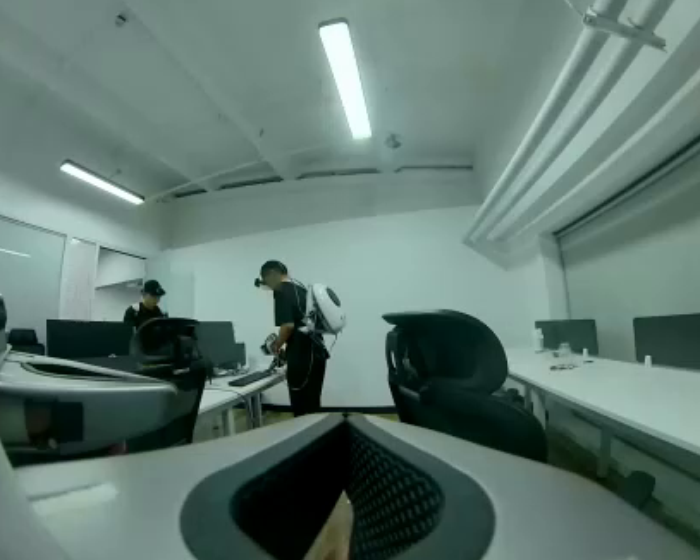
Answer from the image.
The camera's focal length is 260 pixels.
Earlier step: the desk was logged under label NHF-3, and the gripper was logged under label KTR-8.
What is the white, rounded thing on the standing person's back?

It appears to be a white backpack or a pack-like device worn on the back.

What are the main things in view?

Two people, desks, office chairs, dark screens or panels, ceiling lights, pipes

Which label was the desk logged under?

The desk was logged under label NHF-3.

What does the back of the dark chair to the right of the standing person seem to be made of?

It looks like dark plastic with mesh.

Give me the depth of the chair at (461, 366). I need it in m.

0.45

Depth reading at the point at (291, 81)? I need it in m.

2.16

